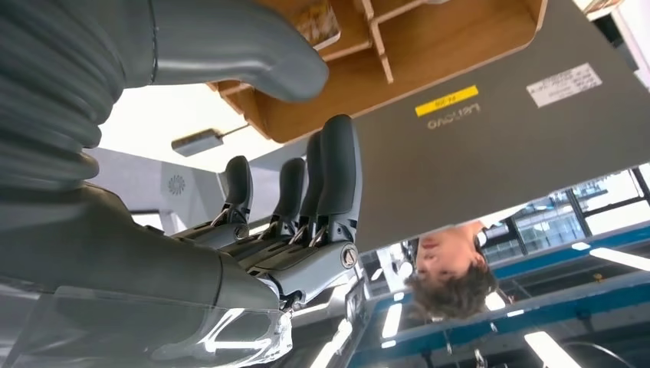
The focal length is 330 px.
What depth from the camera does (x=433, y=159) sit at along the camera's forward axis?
15.37 inches

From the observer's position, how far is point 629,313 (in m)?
3.456

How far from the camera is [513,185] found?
0.352 m

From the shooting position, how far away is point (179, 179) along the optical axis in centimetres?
158.5

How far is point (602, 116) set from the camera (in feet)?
1.132

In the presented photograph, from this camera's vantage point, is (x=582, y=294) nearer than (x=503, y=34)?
No

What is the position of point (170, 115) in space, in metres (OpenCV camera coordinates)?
(-0.213, -0.101, 0.455)

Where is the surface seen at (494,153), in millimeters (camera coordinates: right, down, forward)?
(191, -39, 369)

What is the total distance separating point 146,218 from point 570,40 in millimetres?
4327

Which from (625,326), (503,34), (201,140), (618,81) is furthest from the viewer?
(625,326)

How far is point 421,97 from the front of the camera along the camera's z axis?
422 millimetres

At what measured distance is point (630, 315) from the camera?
11.258 ft

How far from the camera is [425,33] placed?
0.237 m

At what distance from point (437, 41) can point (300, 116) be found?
0.112 meters

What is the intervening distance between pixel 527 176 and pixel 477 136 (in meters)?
0.069

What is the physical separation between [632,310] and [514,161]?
4.581m

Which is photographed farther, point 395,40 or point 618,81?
point 618,81

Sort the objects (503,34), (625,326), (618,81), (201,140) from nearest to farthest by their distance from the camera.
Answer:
(503,34)
(618,81)
(201,140)
(625,326)

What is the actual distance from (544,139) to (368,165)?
0.196 metres

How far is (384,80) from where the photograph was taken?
0.791 feet

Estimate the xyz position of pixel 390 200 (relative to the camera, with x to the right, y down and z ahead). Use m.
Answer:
(0.079, 0.014, 0.391)

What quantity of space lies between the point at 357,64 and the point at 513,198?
0.227 meters

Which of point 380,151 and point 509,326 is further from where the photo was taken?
point 509,326
